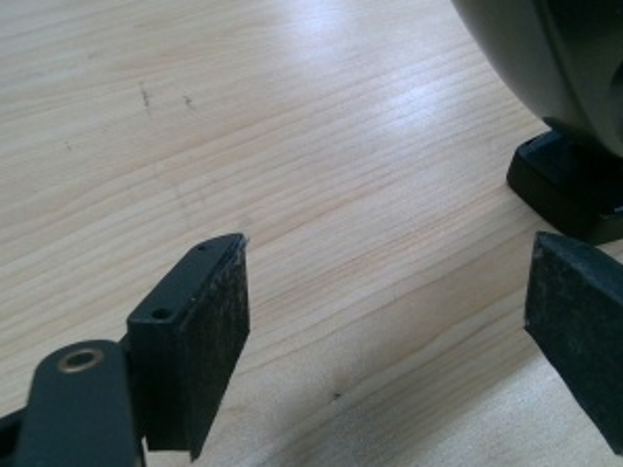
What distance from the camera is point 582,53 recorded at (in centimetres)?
8.9

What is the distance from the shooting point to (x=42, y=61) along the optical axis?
304 mm

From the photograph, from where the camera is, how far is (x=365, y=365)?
13.7 cm

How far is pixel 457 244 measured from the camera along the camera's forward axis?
161mm

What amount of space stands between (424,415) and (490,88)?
16.9 cm

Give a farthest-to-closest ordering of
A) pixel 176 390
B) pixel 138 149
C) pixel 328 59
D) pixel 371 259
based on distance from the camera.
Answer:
1. pixel 328 59
2. pixel 138 149
3. pixel 371 259
4. pixel 176 390

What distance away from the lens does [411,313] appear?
5.75 inches

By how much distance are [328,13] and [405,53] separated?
0.249ft

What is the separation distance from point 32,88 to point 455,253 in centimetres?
26.7

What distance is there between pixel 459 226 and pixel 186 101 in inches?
6.44

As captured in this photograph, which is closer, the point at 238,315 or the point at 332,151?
the point at 238,315

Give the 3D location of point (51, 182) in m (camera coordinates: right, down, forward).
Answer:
(-0.121, -0.024, 0.218)

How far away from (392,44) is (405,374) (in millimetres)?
202

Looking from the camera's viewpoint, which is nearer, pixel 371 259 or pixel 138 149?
pixel 371 259

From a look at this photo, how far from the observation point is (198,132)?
230 mm

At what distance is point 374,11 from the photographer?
295 millimetres

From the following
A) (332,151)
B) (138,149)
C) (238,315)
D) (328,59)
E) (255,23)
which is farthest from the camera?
(255,23)

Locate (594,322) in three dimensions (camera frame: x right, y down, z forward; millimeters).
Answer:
(49, 15, 74)

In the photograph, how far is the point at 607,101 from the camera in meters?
0.101

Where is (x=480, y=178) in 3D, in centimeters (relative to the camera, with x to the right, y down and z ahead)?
(7.0, -2.3, 18.3)

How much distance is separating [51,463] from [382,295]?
0.115 metres

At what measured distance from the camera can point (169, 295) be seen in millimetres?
78

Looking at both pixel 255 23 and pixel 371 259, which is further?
pixel 255 23
